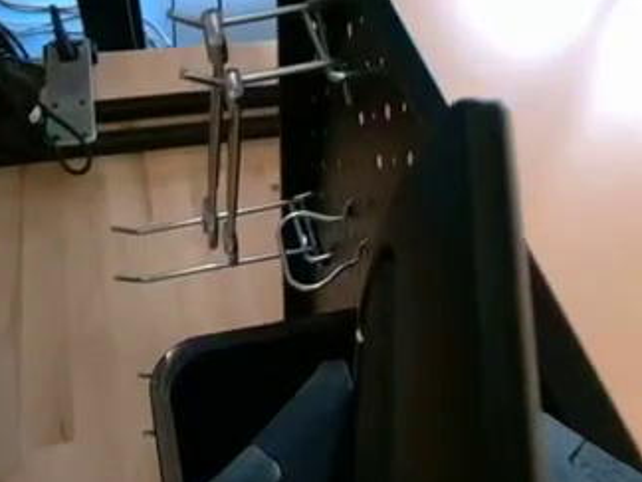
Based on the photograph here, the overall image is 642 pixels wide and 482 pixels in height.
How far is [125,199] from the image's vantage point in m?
0.709

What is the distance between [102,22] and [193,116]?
0.370 meters

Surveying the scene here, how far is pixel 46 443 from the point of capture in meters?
0.536

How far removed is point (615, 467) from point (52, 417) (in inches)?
22.33

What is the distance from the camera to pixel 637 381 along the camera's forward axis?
0.616 metres

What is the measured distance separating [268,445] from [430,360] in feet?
0.076

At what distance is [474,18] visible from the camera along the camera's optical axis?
0.990 m

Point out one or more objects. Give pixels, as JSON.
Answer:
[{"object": "dark level", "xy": [456, 350]}, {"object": "black box holder", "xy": [238, 407]}]

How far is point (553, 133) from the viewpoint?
835 mm

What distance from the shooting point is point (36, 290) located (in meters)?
0.628

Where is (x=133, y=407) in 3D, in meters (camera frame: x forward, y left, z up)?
(0.562, 0.165, -0.147)

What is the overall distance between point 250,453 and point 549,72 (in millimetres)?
949

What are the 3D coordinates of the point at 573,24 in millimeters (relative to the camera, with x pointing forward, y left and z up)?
(1002, -393, 335)

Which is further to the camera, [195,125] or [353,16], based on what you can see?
[195,125]

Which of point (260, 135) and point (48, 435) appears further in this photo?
point (260, 135)

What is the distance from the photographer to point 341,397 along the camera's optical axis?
0.089 meters

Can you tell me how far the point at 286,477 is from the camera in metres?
0.065
